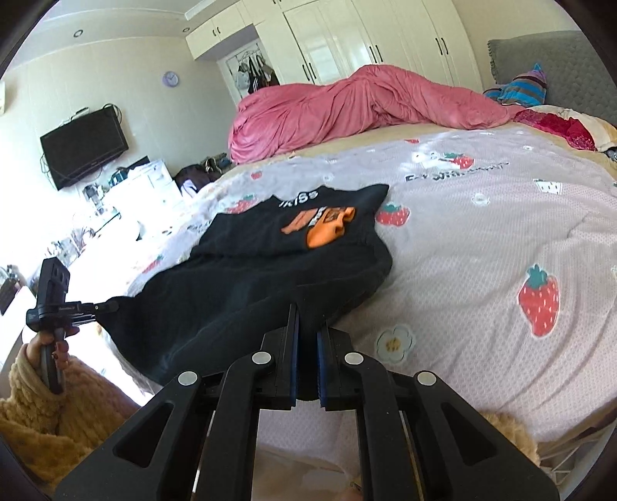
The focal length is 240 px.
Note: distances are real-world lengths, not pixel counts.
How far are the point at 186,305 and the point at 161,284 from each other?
10.6 cm

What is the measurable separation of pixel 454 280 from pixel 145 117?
2.659 m

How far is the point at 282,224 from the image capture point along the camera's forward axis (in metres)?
0.421

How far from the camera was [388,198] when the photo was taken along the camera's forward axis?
0.394 m

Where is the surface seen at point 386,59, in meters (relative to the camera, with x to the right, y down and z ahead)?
(0.874, -2.112, 1.830)

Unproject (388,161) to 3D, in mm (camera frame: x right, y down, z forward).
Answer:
(210, -238, 556)

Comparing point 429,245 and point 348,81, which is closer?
point 429,245

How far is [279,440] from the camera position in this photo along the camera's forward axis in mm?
151

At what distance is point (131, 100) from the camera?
4.805 feet

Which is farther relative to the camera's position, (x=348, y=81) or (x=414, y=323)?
(x=348, y=81)

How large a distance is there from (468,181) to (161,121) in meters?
2.658

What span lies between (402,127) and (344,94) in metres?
0.371

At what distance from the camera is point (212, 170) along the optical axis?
2147 millimetres

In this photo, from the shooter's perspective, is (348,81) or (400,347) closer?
(400,347)

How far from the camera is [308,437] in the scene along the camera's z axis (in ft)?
0.472

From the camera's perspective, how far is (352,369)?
0.071 metres

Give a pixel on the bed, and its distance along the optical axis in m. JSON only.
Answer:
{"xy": [481, 239], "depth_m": 0.228}

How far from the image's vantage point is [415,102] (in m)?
0.965
